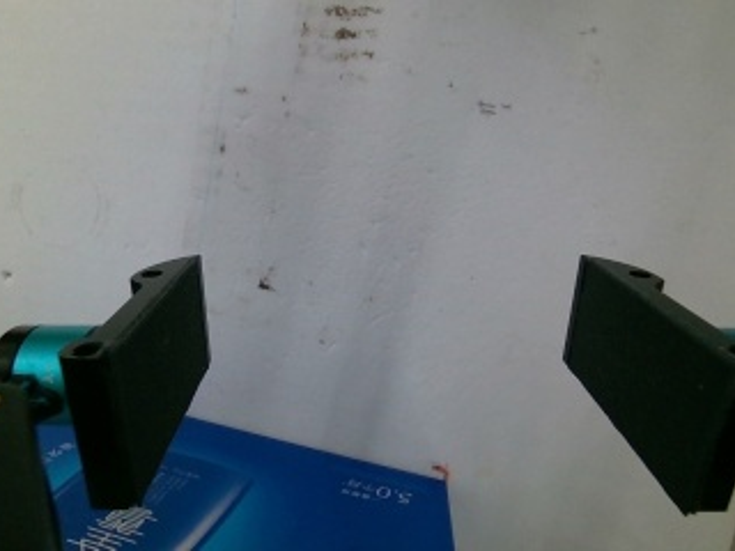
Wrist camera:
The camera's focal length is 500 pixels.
the surface at (520, 214) depth value: 0.251 metres
direct distance the blue box at pixel (281, 497)–the surface at (520, 214): 0.173 metres
Euclidean distance the surface at (598, 175) to the surface at (476, 127): 0.063 metres
3D dist the surface at (295, 134) to the surface at (651, 125): 0.173 metres
the blue box at pixel (281, 497) observed depth: 0.214 metres
distance camera to the surface at (453, 322): 0.257 metres
